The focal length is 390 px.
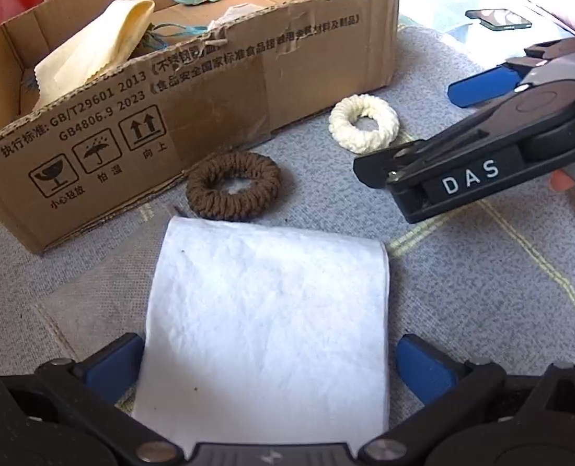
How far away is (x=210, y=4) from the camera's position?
328 millimetres

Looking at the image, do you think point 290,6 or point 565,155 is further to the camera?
point 290,6

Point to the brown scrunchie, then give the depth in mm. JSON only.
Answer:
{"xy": [233, 184], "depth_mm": 203}

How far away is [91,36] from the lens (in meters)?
0.228

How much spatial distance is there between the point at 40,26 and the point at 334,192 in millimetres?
320

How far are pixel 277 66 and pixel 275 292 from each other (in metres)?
0.114

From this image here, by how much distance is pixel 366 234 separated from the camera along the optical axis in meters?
0.186

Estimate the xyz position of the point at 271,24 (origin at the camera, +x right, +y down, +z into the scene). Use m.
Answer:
(-0.007, -0.099, 0.166)

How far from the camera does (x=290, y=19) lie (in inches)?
6.65

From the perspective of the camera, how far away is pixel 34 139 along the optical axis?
5.41 inches

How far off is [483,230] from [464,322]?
0.054 m

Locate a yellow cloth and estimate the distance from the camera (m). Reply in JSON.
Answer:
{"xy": [92, 48], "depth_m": 0.224}

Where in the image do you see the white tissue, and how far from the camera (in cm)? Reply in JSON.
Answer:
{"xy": [270, 307], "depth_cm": 14.7}

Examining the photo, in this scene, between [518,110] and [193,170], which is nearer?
[518,110]

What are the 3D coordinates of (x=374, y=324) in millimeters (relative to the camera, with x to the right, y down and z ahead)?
(34, 36, 147)

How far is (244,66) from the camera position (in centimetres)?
17.6

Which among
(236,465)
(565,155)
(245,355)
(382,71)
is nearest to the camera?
(236,465)

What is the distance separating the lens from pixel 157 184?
0.199 meters

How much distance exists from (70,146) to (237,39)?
90 mm

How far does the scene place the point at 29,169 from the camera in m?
0.145
